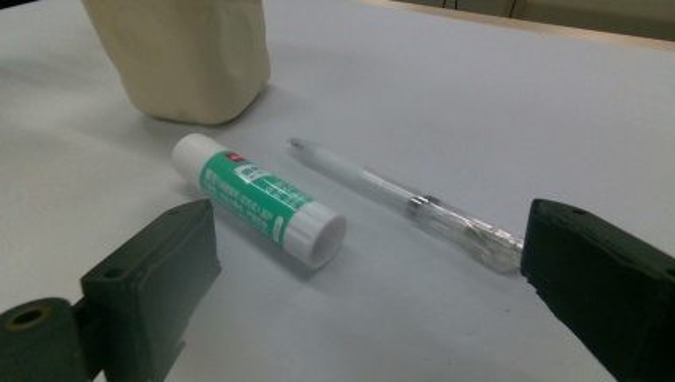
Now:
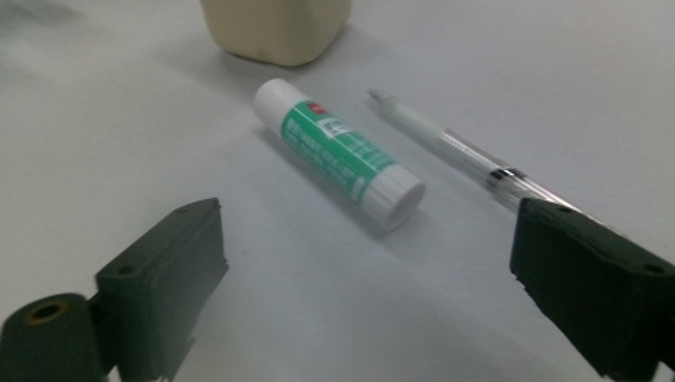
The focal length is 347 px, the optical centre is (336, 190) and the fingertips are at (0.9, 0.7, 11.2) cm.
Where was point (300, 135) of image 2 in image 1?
[218, 184]
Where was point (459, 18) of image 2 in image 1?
[369, 75]
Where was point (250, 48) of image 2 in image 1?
[171, 110]
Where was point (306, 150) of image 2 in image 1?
[225, 198]
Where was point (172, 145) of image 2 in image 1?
[84, 210]
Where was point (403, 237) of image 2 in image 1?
[331, 274]
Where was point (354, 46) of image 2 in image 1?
[275, 104]
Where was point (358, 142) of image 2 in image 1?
[276, 183]
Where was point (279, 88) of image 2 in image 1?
[197, 141]
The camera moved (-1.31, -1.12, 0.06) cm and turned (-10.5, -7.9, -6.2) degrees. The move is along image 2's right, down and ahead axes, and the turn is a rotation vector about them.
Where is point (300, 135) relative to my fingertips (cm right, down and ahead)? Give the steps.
Match in image 1: (218, 184)
Lens distortion: small
Corrected for the turn = (218, 184) rotated by (10.5, 7.9, 6.2) degrees = (272, 111)
Disparity in x = 272 - 300 = -28 px
Pixels from centre = 272 - 336 = -64 px
Depth = (focal length * move right - pixels from centre * move ahead) / disparity = (347 * (-1.31) - (-64) * 0.06) / (-28) = (-454.57 - (-3.84)) / (-28) = -450.73 / (-28) = 16.1 cm
Right of the camera = (x - centre x) * depth / focal length = (300 - 336) * 16.1 / 347 = -1.7 cm
Down from the camera = (y - centre y) * depth / focal length = (135 - 190) * 16.1 / 347 = -2.6 cm
From the fingertips = (right, down, depth) - fingertips = (-1.7, -2.6, 16.1) - (0.9, 0.7, 11.2) = (-2.6, -3.3, 4.9) cm
Between the fingers? no
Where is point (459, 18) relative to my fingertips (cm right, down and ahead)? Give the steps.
Match in image 1: (369, 75)
Lens distortion: small, but the shift is too small to rely on once the turn is undone
Depth ~ 25.0 cm
Right of the camera = (x - centre x) * depth / focal length = (459 - 336) * 25.0 / 347 = 8.9 cm
Down from the camera = (y - centre y) * depth / focal length = (18 - 190) * 25.0 / 347 = -12.4 cm
From the fingertips = (right, down, depth) - fingertips = (8.9, -12.4, 25.0) - (0.9, 0.7, 11.2) = (8.0, -13.1, 13.8) cm
Between the fingers? no
